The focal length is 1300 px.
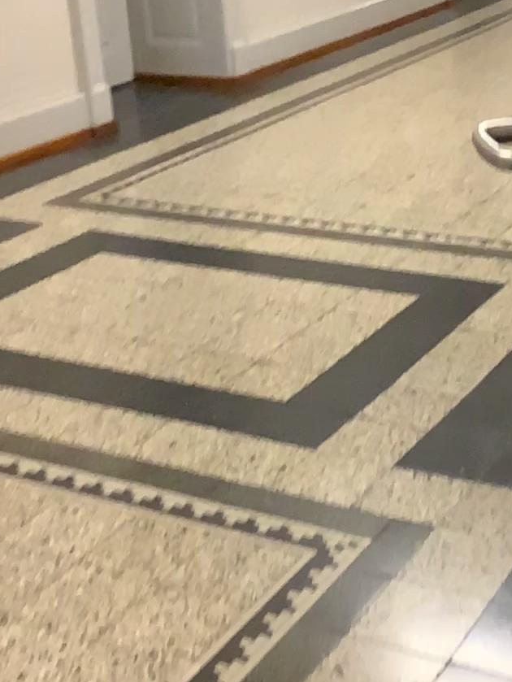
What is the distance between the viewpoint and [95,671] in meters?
2.27

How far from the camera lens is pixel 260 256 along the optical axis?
4299mm

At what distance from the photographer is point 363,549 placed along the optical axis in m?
2.57

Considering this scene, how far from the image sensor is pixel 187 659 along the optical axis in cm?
228

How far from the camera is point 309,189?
4.98m

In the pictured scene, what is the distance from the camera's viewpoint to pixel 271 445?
3.03 m

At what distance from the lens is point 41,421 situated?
3.24 meters

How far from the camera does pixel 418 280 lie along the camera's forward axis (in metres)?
3.98

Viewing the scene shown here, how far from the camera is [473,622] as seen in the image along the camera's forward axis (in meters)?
2.30
